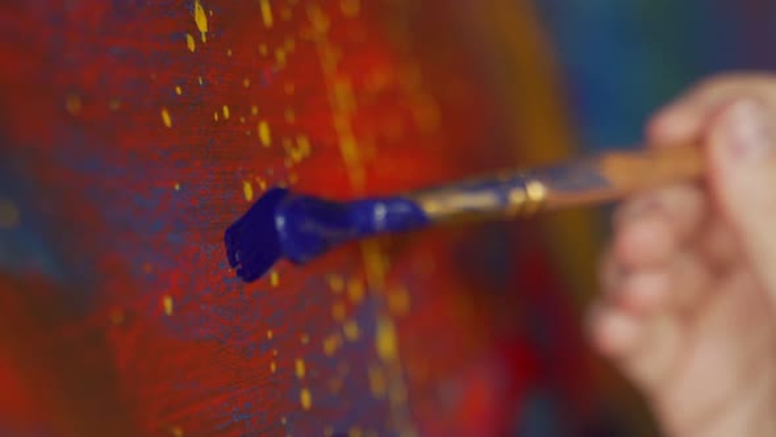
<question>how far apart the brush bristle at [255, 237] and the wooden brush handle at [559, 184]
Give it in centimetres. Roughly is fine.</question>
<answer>10 centimeters</answer>
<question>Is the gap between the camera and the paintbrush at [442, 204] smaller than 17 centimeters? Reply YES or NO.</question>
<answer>NO</answer>
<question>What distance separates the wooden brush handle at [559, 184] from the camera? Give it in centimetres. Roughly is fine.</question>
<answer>32 centimeters</answer>
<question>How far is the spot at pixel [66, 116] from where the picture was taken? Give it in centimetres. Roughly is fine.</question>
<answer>22 centimeters</answer>
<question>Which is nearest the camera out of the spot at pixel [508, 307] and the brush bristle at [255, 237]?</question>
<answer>the brush bristle at [255, 237]</answer>
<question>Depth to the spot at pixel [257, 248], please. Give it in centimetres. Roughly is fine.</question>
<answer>25 centimeters</answer>
